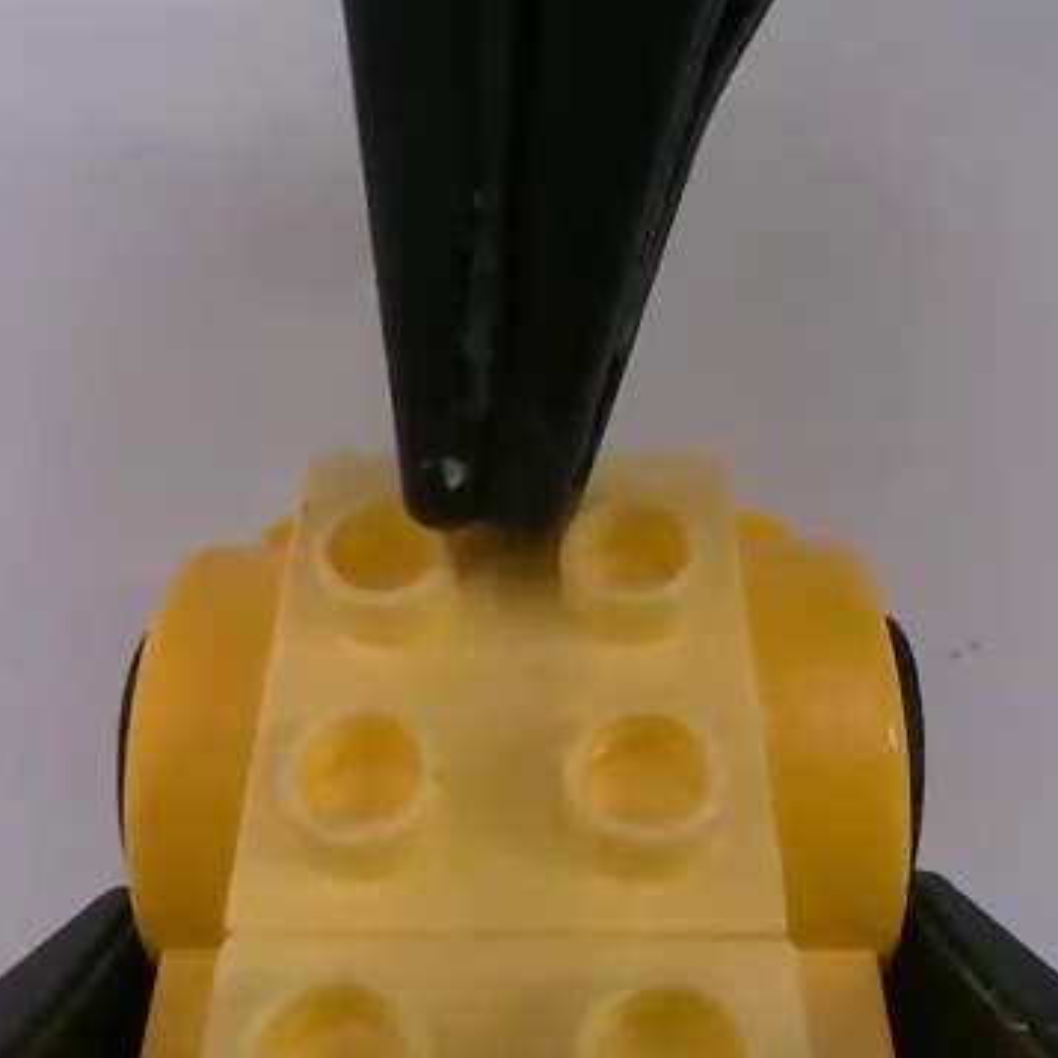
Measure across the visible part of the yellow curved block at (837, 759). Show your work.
True size ≈ 3.0 cm
Edge pixels: (810, 544), (861, 947)
Size in pixels = √((861 − 810)² + (947 − 544)²) = 406 px
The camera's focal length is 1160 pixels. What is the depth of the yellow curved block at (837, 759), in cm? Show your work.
Distance from the camera = focal length × true size / size in pixels = 1160 × 3.0 / 406 = 8.6 cm
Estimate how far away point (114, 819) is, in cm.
11.2
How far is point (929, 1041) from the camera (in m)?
0.08
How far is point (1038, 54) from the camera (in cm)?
19.1
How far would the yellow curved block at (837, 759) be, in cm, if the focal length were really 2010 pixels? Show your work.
Distance from the camera = focal length × true size / size in pixels = 2010 × 3.0 / 406 = 14.9 cm
